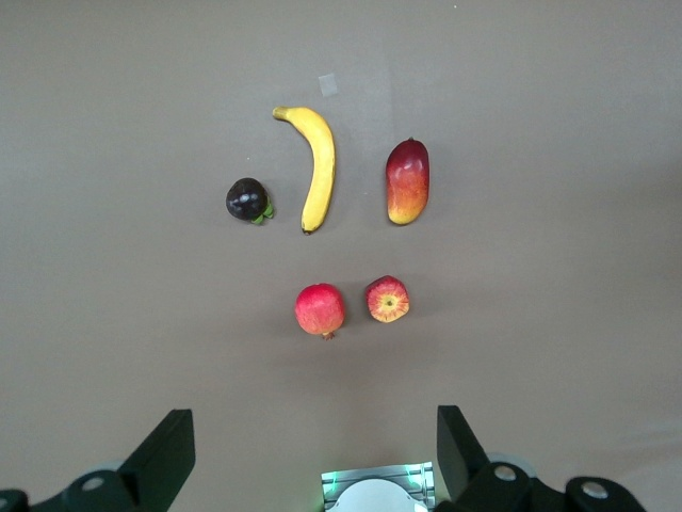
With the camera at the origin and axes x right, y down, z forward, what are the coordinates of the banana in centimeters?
[-5.5, -20.4, 59.8]
